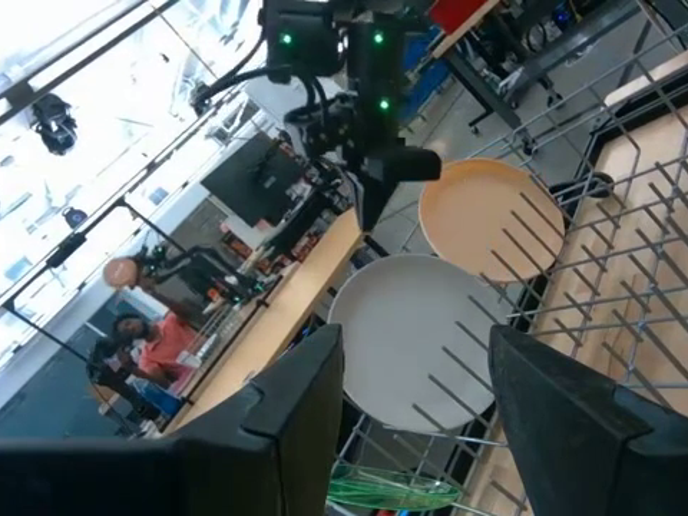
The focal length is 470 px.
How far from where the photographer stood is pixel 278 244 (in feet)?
10.354

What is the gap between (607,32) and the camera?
3153 millimetres

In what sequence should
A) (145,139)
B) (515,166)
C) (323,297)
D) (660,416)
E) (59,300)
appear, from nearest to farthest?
1. (660,416)
2. (515,166)
3. (323,297)
4. (59,300)
5. (145,139)

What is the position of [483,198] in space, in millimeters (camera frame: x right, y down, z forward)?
(177, -75, 576)

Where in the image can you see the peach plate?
[488, 215]

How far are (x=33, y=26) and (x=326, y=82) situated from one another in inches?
136.24

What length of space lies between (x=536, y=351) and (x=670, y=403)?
14.58 inches

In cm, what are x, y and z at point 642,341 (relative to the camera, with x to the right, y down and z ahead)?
(28.3, 8.0, 41.9)

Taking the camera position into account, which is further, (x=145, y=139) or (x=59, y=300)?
(x=145, y=139)

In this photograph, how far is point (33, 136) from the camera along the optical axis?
12.603 ft

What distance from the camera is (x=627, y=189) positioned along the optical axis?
0.590 meters

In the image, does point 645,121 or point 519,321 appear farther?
point 645,121

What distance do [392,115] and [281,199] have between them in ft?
9.108

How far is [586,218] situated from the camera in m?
0.626

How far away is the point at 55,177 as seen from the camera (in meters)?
3.899

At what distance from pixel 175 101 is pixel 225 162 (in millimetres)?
1679

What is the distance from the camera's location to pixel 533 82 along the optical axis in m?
3.484

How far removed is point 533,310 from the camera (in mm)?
583
